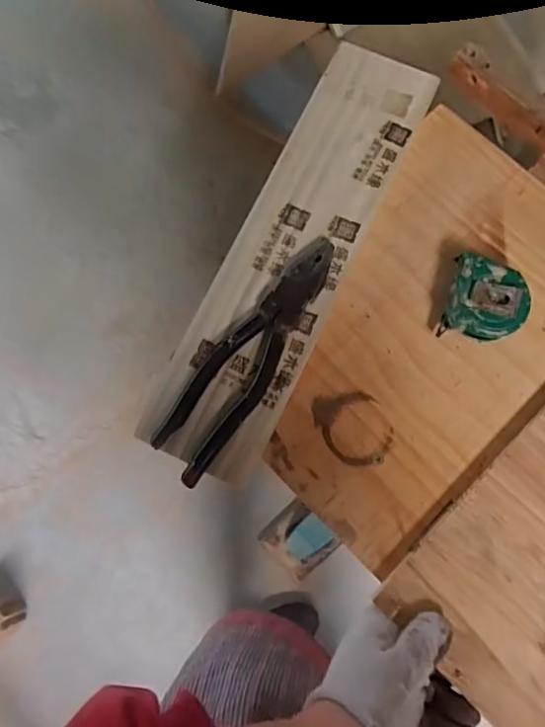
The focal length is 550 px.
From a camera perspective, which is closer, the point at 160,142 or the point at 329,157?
the point at 329,157

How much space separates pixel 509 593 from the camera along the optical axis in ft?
1.21

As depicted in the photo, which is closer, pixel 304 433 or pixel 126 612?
pixel 304 433

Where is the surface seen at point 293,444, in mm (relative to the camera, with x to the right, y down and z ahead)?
(16, 59, 406)

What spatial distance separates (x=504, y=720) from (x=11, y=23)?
1.36 meters

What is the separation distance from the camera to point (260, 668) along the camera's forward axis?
19.03 inches

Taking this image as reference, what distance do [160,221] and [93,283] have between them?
0.20m

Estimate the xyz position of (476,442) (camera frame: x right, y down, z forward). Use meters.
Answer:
(0.150, 0.058, 0.405)

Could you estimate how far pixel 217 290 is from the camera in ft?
1.37

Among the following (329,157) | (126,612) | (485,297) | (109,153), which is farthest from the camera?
(109,153)

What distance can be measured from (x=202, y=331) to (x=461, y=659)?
283mm

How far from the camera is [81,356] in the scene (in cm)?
116.3

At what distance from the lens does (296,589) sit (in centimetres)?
112.3

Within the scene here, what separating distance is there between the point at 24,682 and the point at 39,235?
877 mm

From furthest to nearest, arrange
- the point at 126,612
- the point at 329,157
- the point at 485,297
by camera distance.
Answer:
the point at 126,612
the point at 329,157
the point at 485,297

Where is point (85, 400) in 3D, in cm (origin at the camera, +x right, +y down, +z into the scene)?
(-39.5, 7.8, 116.0)

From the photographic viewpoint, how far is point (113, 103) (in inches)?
46.57

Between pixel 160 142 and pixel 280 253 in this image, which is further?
pixel 160 142

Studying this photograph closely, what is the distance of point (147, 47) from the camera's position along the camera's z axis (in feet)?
3.83

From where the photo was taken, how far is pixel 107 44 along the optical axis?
1.15m

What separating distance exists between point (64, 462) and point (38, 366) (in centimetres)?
21.0

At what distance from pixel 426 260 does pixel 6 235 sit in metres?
0.94

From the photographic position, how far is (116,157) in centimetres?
120.3
